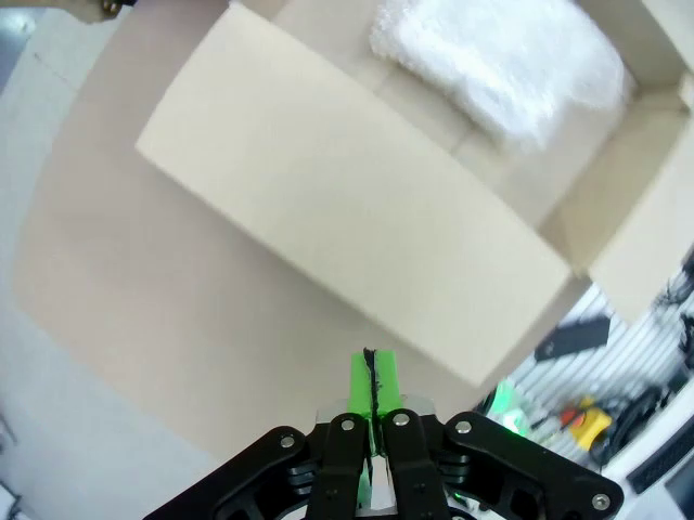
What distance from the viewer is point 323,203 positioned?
26.8 centimetres

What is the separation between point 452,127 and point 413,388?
29.5 centimetres

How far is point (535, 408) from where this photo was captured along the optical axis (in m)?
0.620

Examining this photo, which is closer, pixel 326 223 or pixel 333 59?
pixel 326 223

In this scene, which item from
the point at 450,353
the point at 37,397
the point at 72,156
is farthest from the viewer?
the point at 37,397

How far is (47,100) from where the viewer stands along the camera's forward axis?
3.642ft

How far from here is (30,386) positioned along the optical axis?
1.499 metres

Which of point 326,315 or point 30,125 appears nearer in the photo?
point 326,315

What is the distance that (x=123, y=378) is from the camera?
1.463 ft

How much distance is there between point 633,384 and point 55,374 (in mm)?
2166

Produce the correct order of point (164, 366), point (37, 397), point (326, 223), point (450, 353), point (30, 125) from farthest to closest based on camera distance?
1. point (37, 397)
2. point (30, 125)
3. point (164, 366)
4. point (450, 353)
5. point (326, 223)

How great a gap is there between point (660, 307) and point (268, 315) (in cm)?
67.4

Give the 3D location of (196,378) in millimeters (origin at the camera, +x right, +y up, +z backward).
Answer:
(-179, -140, -442)

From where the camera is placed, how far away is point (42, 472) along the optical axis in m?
1.727

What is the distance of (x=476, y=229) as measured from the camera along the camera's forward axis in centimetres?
27.7

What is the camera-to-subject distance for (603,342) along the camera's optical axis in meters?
0.574

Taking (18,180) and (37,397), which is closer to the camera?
(18,180)

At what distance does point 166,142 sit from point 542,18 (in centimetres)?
34.8

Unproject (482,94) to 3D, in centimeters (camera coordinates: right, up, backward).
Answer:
(11.9, 14.6, -30.3)

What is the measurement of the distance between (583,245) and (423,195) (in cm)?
16.3

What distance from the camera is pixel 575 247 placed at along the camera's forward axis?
312mm

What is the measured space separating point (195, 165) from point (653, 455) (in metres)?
1.022

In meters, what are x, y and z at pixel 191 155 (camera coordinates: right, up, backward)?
(-0.108, 0.077, -0.256)
